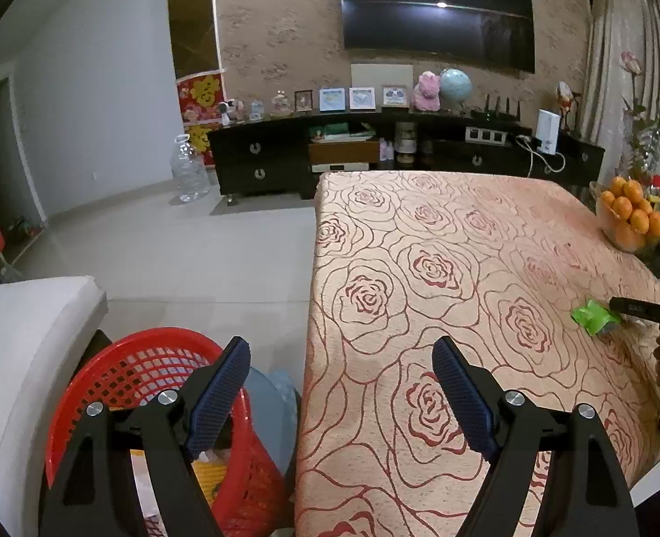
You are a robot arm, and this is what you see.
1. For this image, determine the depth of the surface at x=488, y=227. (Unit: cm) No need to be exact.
Roughly 42cm.
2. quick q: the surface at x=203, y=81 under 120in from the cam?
Yep.
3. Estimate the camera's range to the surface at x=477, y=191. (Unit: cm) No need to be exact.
Close to 53cm.
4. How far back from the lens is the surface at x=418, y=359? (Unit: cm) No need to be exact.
24cm.
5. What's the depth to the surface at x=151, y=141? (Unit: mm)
That's 1628mm.
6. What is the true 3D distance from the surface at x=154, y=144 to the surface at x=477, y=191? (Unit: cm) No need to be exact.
Looks like 211cm.
